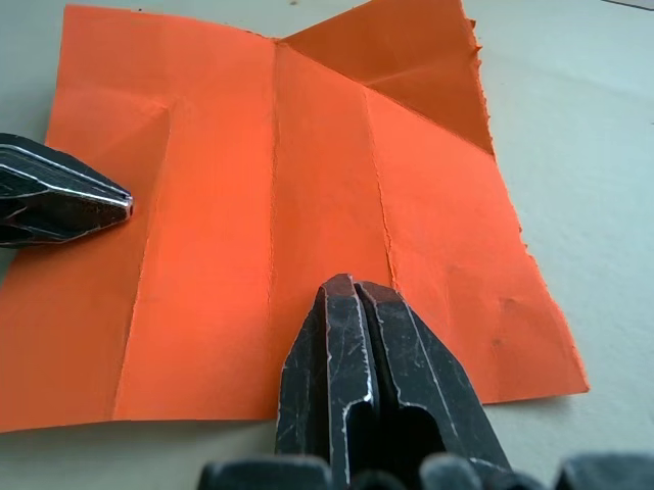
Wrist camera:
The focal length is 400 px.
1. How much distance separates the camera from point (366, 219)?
about 11.8 cm
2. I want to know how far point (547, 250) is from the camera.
about 11.6 cm
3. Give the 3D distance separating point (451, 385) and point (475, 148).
about 9.5 cm
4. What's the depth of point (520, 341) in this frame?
about 9.6 cm
